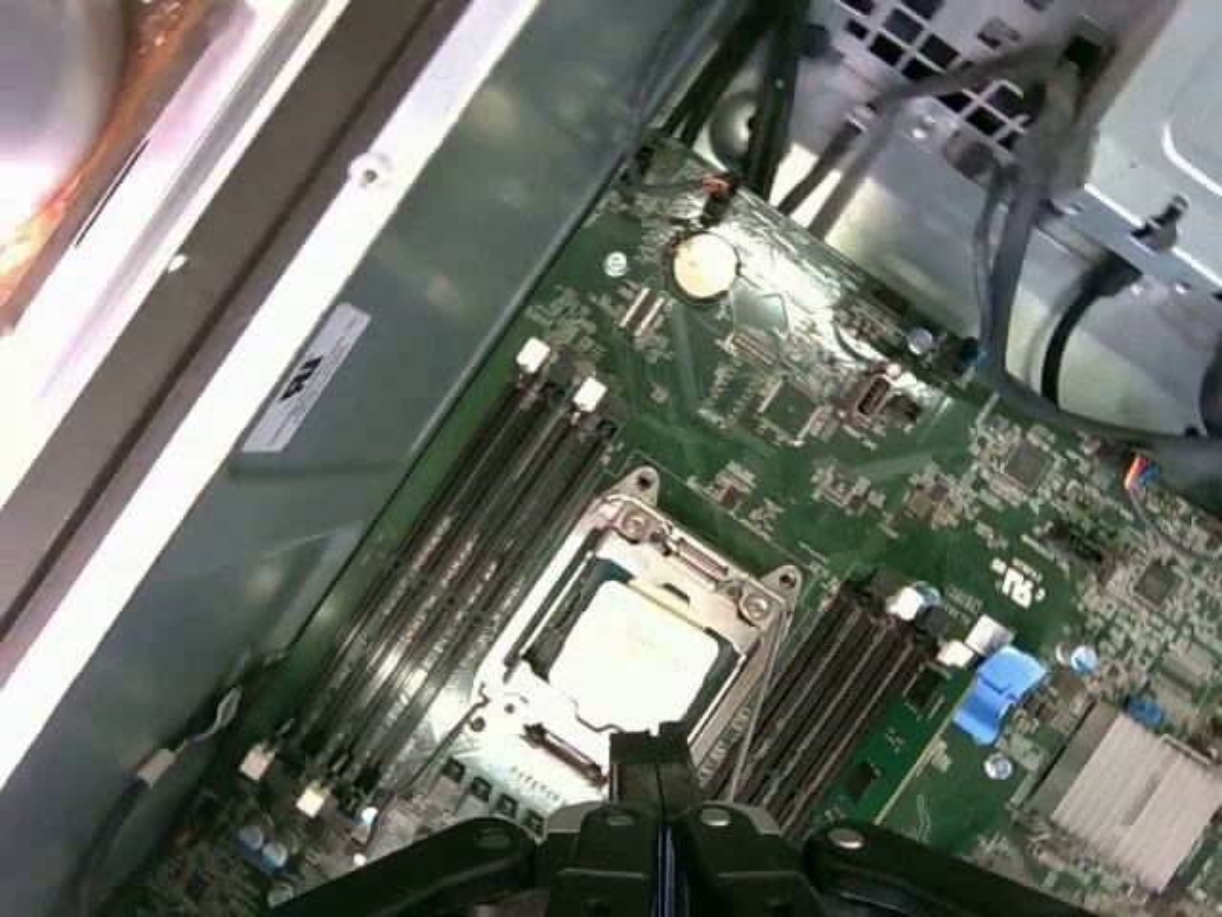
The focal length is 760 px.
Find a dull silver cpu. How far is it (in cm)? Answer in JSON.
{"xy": [638, 650], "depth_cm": 23.3}
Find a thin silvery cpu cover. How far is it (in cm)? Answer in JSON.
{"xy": [673, 543], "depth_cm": 23.6}
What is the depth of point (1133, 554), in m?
0.246
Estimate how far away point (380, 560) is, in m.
0.239
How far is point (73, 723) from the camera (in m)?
0.133
